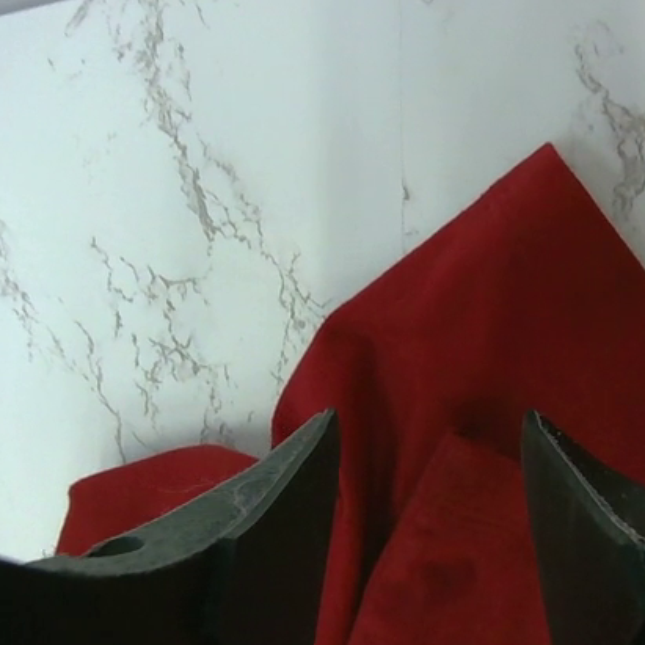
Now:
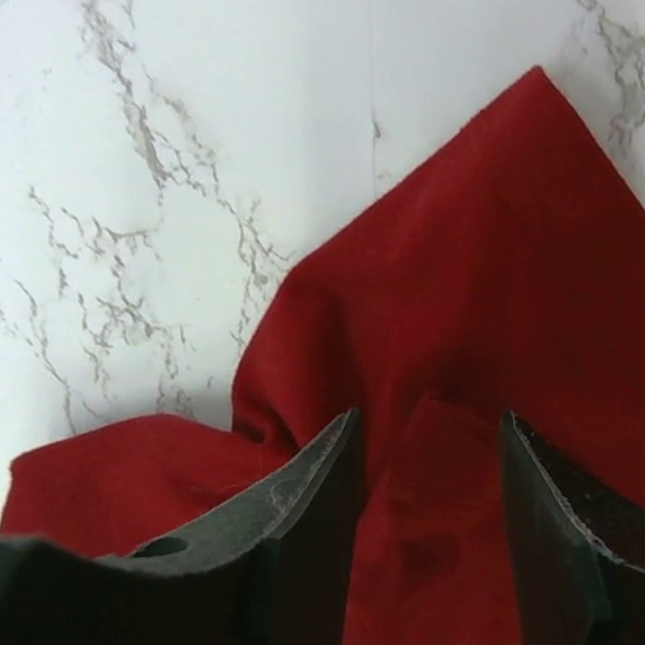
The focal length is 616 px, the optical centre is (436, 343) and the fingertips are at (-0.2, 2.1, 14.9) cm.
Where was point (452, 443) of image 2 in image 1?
[471, 474]
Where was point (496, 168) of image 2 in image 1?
[512, 230]
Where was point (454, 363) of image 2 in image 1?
[473, 402]
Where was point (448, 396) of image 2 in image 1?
[468, 431]
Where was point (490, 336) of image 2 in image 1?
[506, 379]
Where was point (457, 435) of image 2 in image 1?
[476, 468]
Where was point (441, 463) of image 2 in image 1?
[461, 493]
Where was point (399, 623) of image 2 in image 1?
[422, 640]
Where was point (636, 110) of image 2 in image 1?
[636, 180]
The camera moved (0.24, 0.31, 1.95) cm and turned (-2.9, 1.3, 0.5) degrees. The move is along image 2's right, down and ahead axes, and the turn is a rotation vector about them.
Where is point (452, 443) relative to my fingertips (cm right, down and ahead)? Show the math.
Match in image 1: (471, 474)
Lens distortion: small
With the camera's turn undone = (471, 474) rotated by (2.9, -1.3, -0.5) degrees = (458, 441)
Disparity in x = 458 − 452 = 6 px, too small to triangulate
Estimated depth ≈ 16.5 cm
Right of the camera = (x − centre x) × depth ÷ focal length = (452 − 436) × 16.5 ÷ 616 = 0.4 cm
Down from the camera = (y − centre y) × depth ÷ focal length = (443 − 343) × 16.5 ÷ 616 = 2.7 cm
From the fingertips = (right, down, depth) − fingertips = (0.4, 2.7, 16.5) − (-0.2, 2.1, 14.9) = (0.6, 0.6, 1.6) cm
If I closed now, would that point be between the fingertips? maybe
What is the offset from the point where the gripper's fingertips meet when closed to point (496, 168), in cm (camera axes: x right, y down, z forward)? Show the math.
Match in image 1: (512, 230)
Lens distortion: small
With the camera's turn undone = (512, 230) rotated by (2.9, -1.3, -0.5) degrees = (497, 197)
Disparity in y = 197 − 168 = 29 px
Pixels from centre = 197 − 343 = -146 px
Depth = (focal length × move down − pixels from centre × move ahead) ÷ disparity = (616 × 0.31 − (-146) × 1.95) ÷ 29 = (190.96 − (-284.7)) ÷ 29 = 475.66 ÷ 29 = 16.4 cm
Right of the camera = (x − centre x) × depth ÷ focal length = (496 − 436) × 16.4 ÷ 616 = 1.6 cm
Down from the camera = (y − centre y) × depth ÷ focal length = (168 − 343) × 16.4 ÷ 616 = -4.7 cm
From the fingertips = (right, down, depth) − fingertips = (1.6, -4.7, 16.4) − (-0.2, 2.1, 14.9) = (1.8, -6.8, 1.5) cm
If I closed now, would that point be between the fingertips? no
